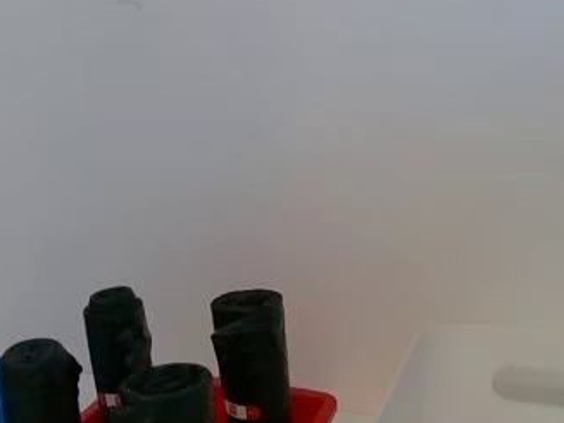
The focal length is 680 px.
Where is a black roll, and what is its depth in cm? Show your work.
Location: (249, 318)
Opposite edges: (226, 404), (288, 399)
Span in pixels = √((288 - 226)² + (404 - 399)²) = 62 px
Real span ≈ 4.1 cm
Depth = focal length · real span / span in pixels = 680 · 4.1 / 62 = 45.0 cm
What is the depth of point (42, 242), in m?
0.651
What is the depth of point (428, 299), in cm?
56.1
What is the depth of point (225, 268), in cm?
60.6
